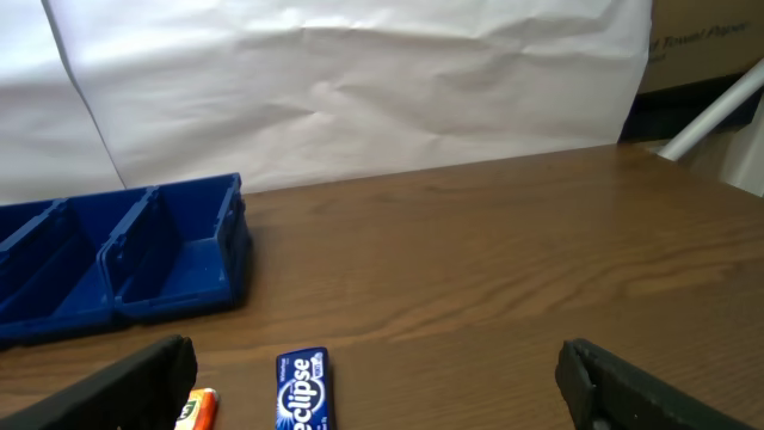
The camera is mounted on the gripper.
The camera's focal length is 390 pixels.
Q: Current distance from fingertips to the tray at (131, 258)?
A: Estimated at 355 millimeters.
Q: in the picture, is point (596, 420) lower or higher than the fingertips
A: Point (596, 420) is lower in the picture.
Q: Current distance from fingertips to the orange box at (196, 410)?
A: Estimated at 231 millimeters.
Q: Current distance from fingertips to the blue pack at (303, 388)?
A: Estimated at 196 millimeters.
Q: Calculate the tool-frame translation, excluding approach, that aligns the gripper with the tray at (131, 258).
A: Aligning the claw with the tray at (131, 258) in the gripper's frame takes 238 millimeters to the left and 133 millimeters down.
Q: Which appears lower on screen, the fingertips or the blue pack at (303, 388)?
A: The blue pack at (303, 388) is lower in the image.
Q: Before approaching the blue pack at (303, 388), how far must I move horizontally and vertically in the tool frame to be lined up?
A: You'd move 54 millimeters to the left and 156 millimeters down.
